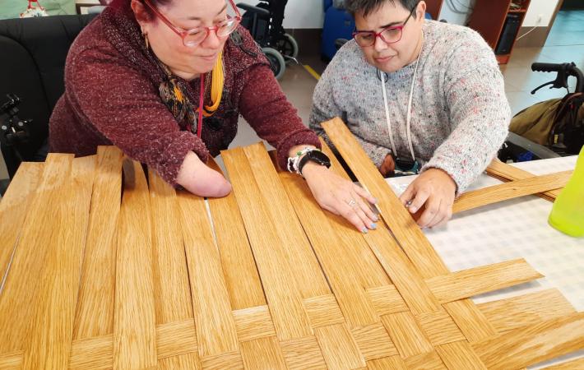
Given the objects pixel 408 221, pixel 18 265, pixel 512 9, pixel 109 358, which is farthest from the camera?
pixel 512 9

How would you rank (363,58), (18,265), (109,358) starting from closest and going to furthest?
(109,358) < (18,265) < (363,58)

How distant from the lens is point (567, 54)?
4.97 m

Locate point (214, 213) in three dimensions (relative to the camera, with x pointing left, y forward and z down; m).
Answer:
(0.18, 0.90, 0.07)

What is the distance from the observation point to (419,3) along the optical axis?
44.9 inches

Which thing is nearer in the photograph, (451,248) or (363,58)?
(451,248)

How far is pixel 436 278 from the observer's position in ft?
2.53

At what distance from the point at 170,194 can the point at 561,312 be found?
852 mm

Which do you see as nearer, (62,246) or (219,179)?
(62,246)

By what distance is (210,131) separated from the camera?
128 cm

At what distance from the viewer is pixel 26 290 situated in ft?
2.29

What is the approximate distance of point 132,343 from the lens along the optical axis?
627mm

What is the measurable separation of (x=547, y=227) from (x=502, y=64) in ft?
15.1

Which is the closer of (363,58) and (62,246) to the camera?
(62,246)

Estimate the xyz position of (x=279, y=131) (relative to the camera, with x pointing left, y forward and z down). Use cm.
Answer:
(4, 113, -16)

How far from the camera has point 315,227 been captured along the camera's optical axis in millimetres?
881

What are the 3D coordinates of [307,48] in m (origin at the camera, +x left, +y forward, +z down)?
(-0.19, 4.75, -1.69)

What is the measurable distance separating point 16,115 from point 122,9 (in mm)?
679

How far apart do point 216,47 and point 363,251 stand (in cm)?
58

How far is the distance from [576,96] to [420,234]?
4.84 feet

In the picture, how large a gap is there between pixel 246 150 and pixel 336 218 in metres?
0.34

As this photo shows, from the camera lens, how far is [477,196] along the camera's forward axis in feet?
3.28

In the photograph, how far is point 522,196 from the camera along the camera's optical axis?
106 centimetres
